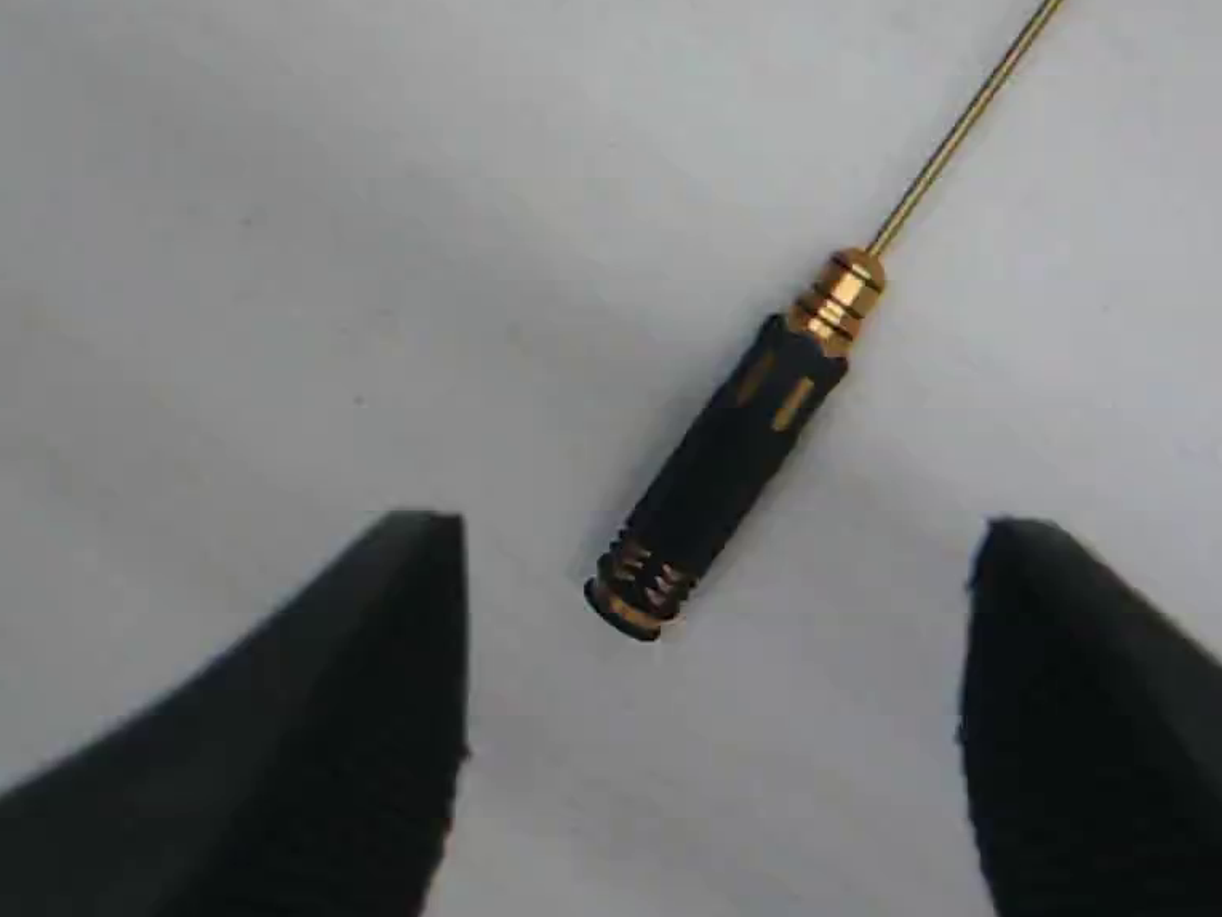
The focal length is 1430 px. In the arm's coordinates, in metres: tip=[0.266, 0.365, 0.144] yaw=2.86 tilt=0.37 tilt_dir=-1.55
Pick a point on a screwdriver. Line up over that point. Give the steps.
Screwdriver: pixel (734, 456)
Where the gripper would land: (792, 429)
Gap right in the image ≈ -0.011 m
Gap up in the image ≈ -0.005 m
Image right, in the arm's axes = (cos(yaw), sin(yaw)) = (cos(2.86), sin(2.86)) = (-0.961, 0.278)
Image up, in the arm's axes = (-sin(yaw), cos(yaw)) = (-0.278, -0.961)
Move = gap right · image right + gap up · image up = -0.011 · (-0.961, 0.278) + (-0.005) · (-0.278, -0.961) = (0.012, 0.002) m
Goal = tip + move = (0.266, 0.365) + (0.012, 0.002) = (0.278, 0.367) m
Distance to move = √(0.012² + 0.002²) = 0.012 m
Already lined up (within 0.02 m)? 0.012 < 0.02, so yes
